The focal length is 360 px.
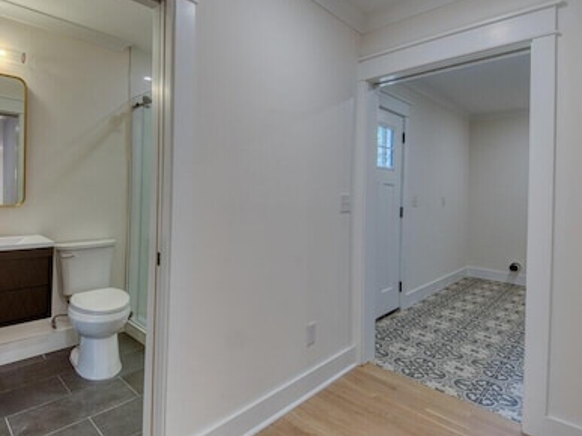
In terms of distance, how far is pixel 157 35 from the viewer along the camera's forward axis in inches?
56.2

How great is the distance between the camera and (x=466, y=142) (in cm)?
528

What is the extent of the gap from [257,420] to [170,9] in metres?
1.99

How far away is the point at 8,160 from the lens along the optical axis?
7.71ft

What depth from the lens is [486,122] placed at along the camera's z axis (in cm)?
525

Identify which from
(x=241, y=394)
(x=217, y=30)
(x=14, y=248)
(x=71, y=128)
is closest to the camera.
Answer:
(x=217, y=30)

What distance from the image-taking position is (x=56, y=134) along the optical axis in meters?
2.54

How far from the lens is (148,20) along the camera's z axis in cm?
239

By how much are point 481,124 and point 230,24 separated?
4789mm

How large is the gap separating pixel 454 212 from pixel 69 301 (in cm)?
468

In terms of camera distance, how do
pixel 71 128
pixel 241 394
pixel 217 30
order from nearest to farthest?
pixel 217 30 → pixel 241 394 → pixel 71 128

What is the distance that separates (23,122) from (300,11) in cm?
207

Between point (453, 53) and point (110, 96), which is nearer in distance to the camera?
point (453, 53)

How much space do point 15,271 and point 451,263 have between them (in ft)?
16.0

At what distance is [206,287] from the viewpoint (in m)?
1.60

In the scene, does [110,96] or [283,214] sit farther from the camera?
[110,96]

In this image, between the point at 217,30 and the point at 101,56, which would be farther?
the point at 101,56

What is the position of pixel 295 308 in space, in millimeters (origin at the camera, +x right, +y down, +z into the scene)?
(11, 516, 2120)

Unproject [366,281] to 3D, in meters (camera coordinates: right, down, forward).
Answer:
(0.51, 0.44, 2.61)

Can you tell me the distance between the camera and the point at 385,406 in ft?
7.18

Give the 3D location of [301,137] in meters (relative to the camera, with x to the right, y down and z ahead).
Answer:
(0.05, -0.48, 2.05)

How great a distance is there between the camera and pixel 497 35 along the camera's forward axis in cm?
197

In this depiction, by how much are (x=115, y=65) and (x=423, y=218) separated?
11.9 ft
